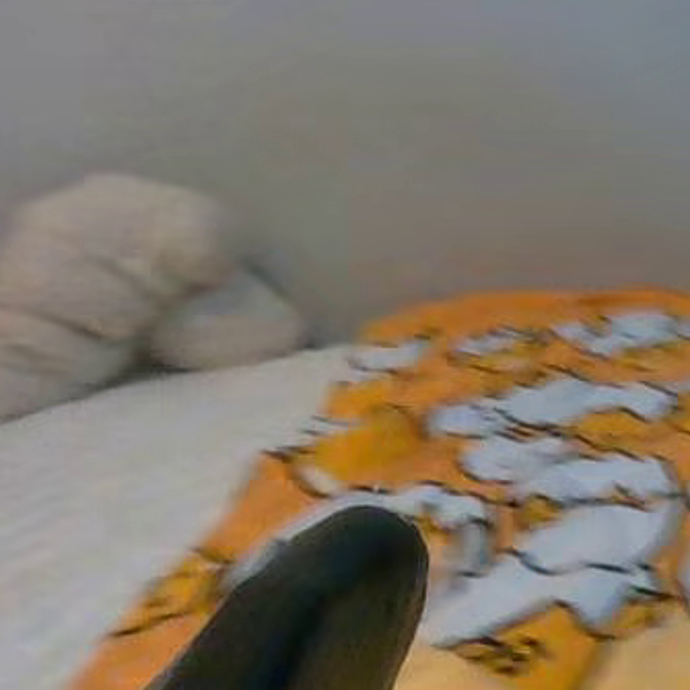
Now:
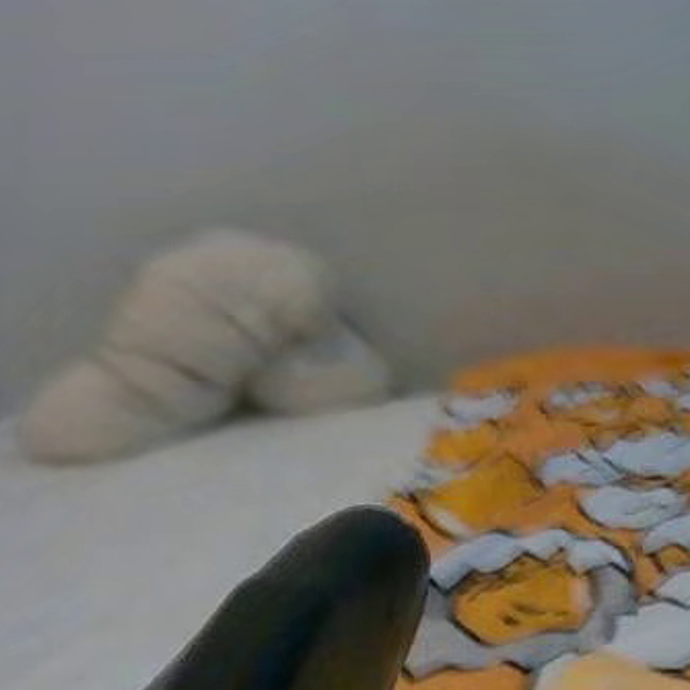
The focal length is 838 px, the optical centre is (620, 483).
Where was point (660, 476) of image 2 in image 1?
[549, 426]
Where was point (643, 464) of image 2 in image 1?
[536, 413]
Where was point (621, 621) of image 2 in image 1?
[460, 581]
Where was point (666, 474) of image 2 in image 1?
[556, 423]
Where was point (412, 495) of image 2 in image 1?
[282, 453]
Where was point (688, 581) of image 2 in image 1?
[544, 537]
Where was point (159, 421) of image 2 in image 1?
[49, 380]
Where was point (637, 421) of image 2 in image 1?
[543, 368]
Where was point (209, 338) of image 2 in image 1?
[95, 292]
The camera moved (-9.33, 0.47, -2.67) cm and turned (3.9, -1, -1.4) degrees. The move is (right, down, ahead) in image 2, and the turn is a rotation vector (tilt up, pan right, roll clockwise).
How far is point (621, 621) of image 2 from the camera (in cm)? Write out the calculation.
Same point in image 1: (460, 581)
Lens distortion: small
Without the rotation = (460, 581) rotated by (-3.9, 1, 1.4) degrees = (471, 635)
Shift in x = 471 − 621 = -150 px
Pixels from centre = 471 − 620 = -149 px
Depth = (focal length × move right − pixels from centre × move ahead) / shift = (838 × (-9.33) − (-149) × (-2.67)) / (-150) = (-7818.54 − 397.83) / (-150) = -8216.37 / (-150) = 54.8 cm
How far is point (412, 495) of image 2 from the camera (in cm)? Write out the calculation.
Same point in image 1: (282, 453)
Lens distortion: small
Without the rotation = (282, 453) rotated by (-3.9, 1, 1.4) degrees = (299, 502)
Shift in x = 299 − 412 = -113 px
Pixels from centre = 299 − 620 = -321 px
Depth = (focal length × move right − pixels from centre × move ahead) / shift = (838 × (-9.33) − (-321) × (-2.67)) / (-113) = (-7818.54 − 857.07) / (-113) = -8675.61 / (-113) = 76.8 cm
